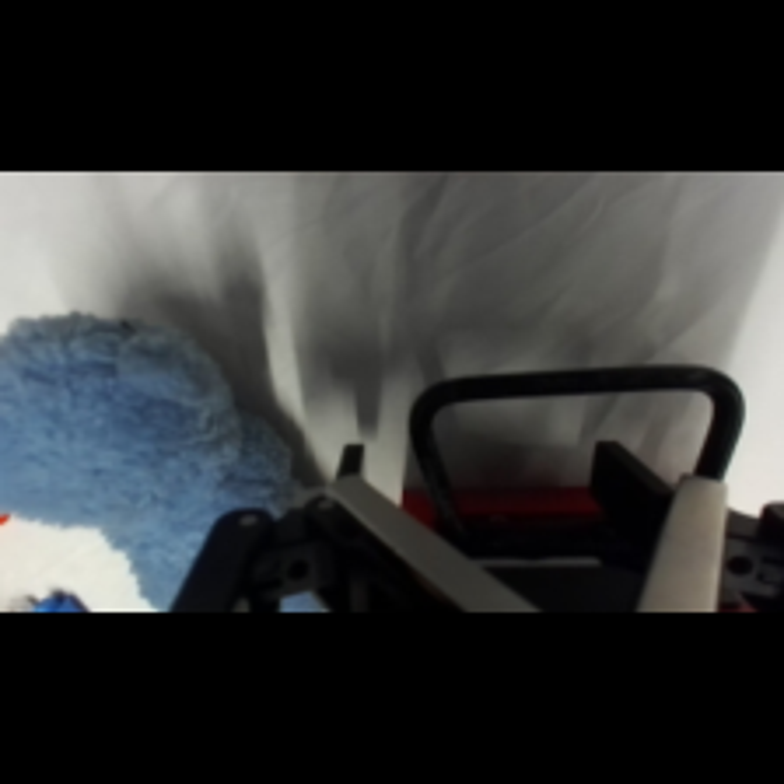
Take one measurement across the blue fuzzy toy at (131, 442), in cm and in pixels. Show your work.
Actual size ≈ 5.9 cm
Opposite edges: (82, 522), (193, 343)
Apparent size = √((193 - 82)² + (522 - 343)²) = 211 px
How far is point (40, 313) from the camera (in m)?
0.16
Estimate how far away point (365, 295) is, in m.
0.15
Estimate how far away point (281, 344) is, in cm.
15.9
